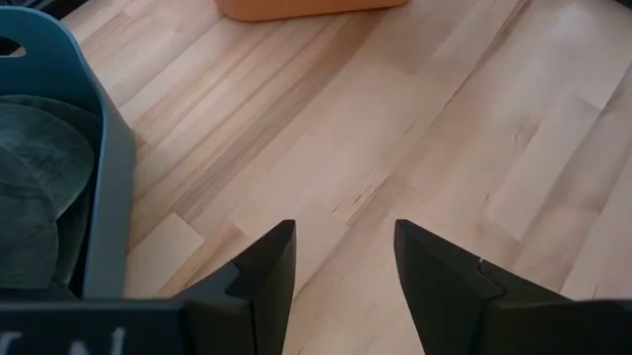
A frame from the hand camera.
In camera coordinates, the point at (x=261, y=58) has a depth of 14.2 inches.
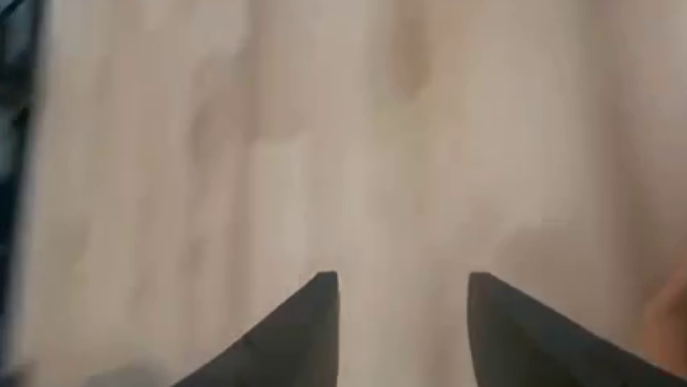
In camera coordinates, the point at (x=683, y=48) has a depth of 13.8 inches.
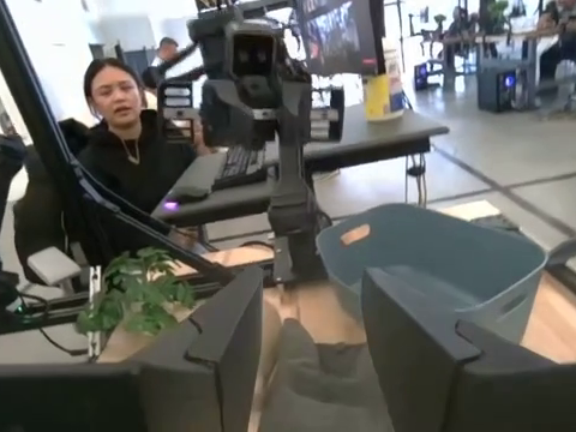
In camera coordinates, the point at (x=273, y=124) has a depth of 15.3 inches.
